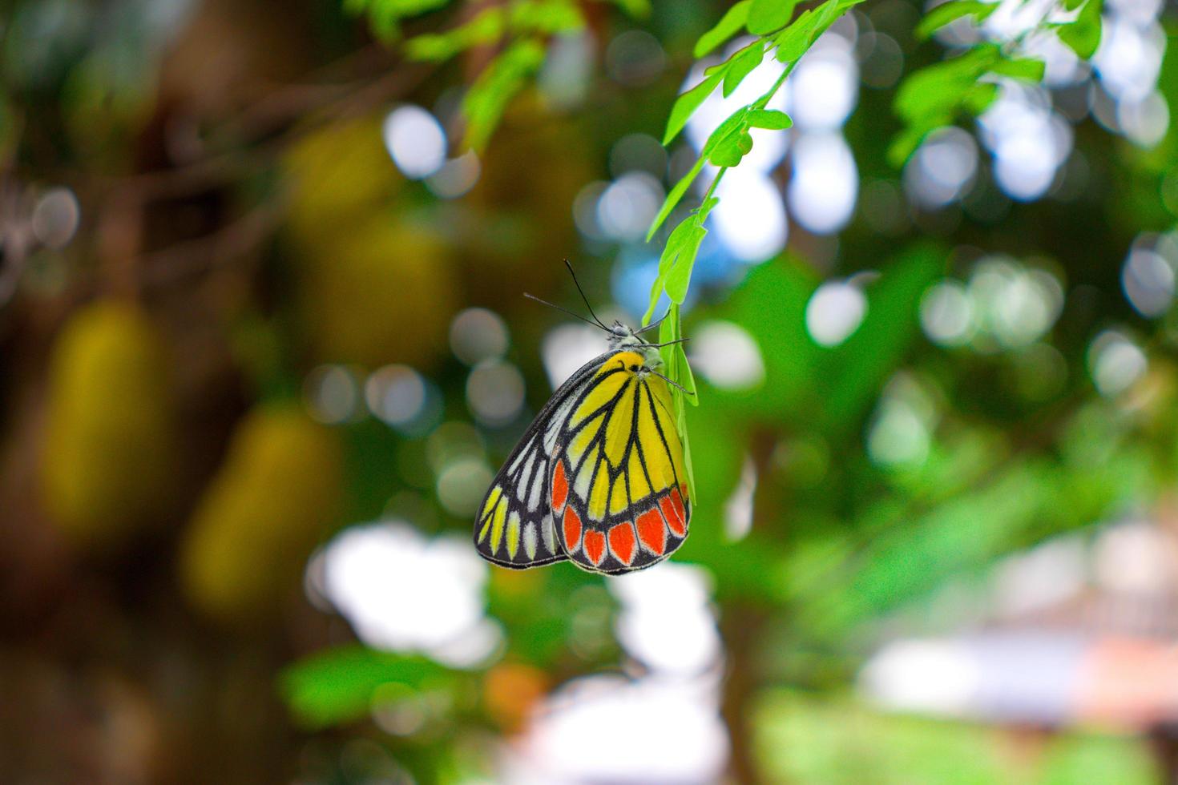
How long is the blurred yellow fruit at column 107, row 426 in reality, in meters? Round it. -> 0.3 m
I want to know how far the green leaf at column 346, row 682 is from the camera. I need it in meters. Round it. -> 1.3 m
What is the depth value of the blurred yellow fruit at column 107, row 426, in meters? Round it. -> 1.9 m
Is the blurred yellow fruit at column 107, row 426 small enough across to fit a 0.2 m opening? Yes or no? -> yes
